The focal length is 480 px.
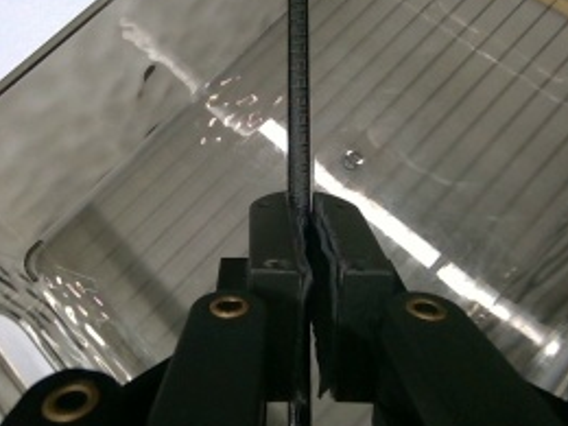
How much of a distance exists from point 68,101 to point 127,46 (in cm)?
2.8

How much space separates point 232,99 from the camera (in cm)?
21.0

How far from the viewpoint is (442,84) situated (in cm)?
20.4

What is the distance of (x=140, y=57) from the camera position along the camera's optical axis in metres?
0.172

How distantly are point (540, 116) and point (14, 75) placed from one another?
19.4 cm

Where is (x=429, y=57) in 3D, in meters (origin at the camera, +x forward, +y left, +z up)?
(0.207, -0.062, 0.067)

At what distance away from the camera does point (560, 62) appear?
20.2cm

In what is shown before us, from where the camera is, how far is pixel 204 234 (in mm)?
194

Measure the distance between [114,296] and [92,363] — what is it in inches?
1.07

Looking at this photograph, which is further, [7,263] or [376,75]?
[376,75]

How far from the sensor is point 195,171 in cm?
20.2

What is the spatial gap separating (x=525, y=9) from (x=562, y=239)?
0.102 meters

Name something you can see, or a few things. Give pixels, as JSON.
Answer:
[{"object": "thin black chopstick", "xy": [296, 64]}]

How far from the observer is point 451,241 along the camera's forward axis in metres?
0.186

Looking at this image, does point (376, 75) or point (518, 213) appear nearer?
point (518, 213)

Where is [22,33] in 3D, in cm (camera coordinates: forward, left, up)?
(23.3, 13.6, 9.3)

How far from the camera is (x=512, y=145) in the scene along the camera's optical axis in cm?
19.4
